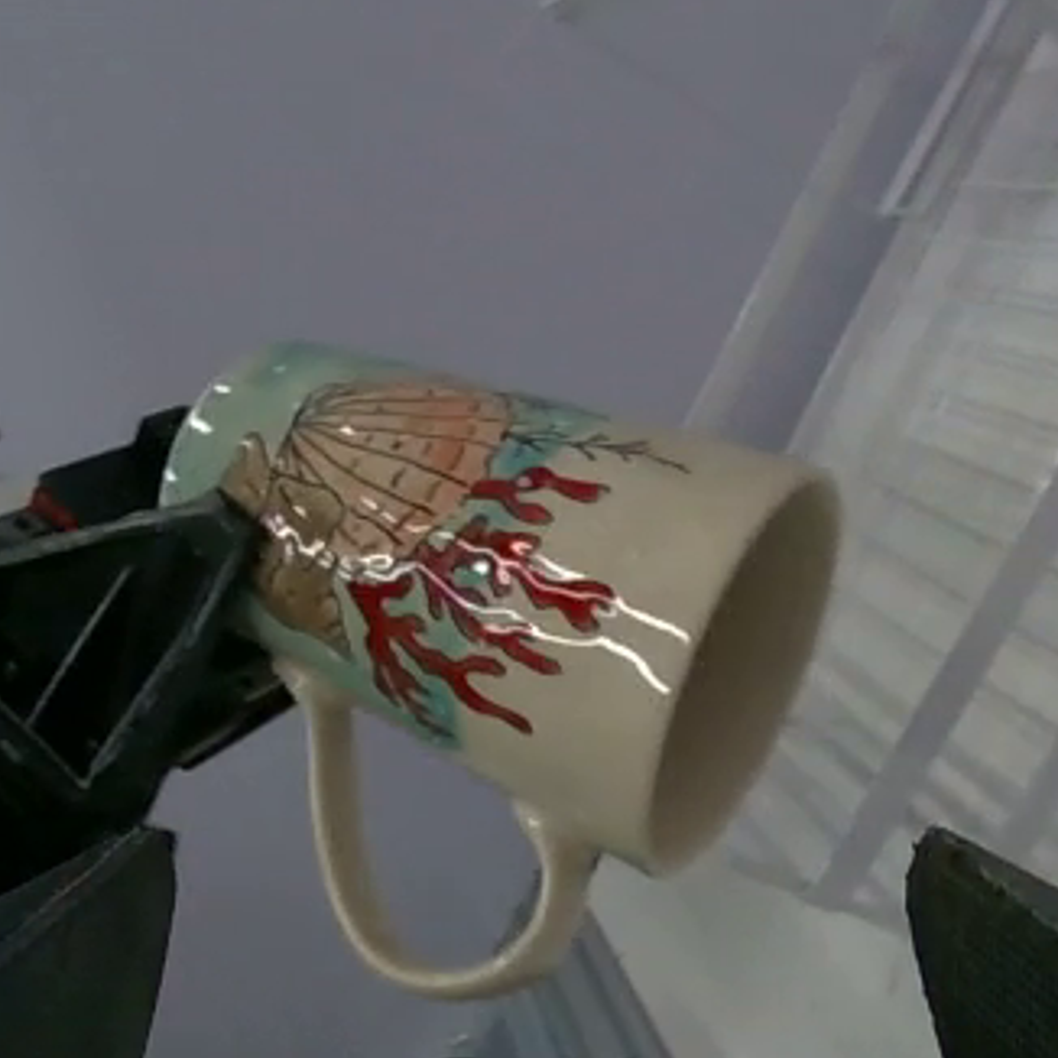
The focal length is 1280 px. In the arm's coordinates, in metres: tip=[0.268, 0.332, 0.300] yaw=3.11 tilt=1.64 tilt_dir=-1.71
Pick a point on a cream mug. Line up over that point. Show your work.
Cream mug: at (572, 595)
Spot straight below the gripper: right of the image
Error right in the image ≈ -0.029 m
Error up in the image ≈ 0.091 m
Image right, in the arm's axes = (cos(yaw), sin(yaw)) = (cos(3.11), sin(3.11)) = (-1.000, 0.032)
Image up, in the arm's axes = (-sin(yaw), cos(yaw)) = (-0.032, -1.000)
Move = error right * image right + error up * image up = -0.029 * (-1.000, 0.032) + 0.091 * (-0.032, -1.000) = (0.026, -0.092) m
Goal = tip + move = (0.268, 0.332) + (0.026, -0.092) = (0.294, 0.240) m
Distance to move = sqrt(0.026^2 + (-0.092)^2) = 0.096 m
Lined up before the move (within 0.02 m)? 0.096 >= 0.02, so no
